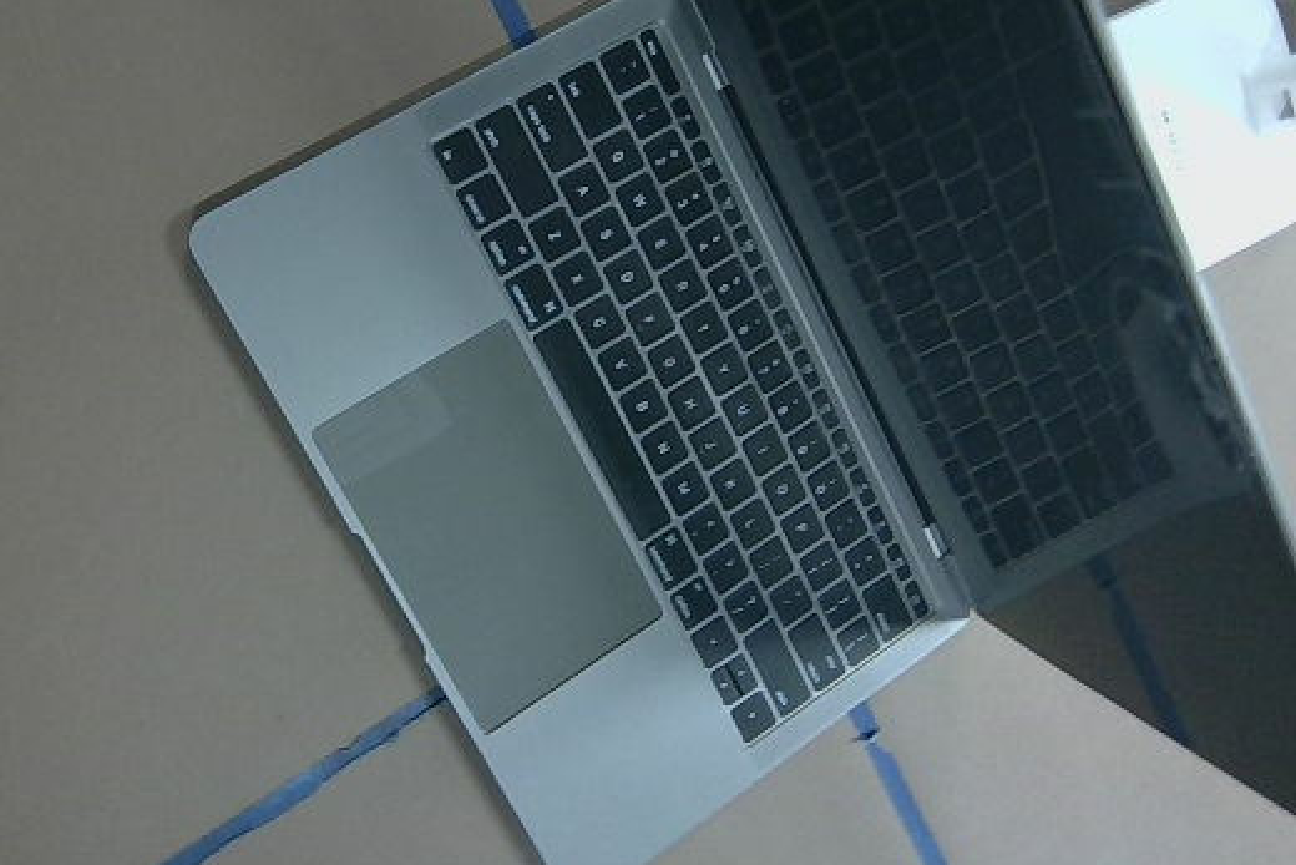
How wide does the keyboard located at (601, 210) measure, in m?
0.100 m
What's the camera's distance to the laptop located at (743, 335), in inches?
18.4 in
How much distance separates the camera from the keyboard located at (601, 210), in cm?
44.9 cm
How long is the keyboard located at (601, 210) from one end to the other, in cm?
27.5 cm
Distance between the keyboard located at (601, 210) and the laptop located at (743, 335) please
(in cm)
7.9 cm
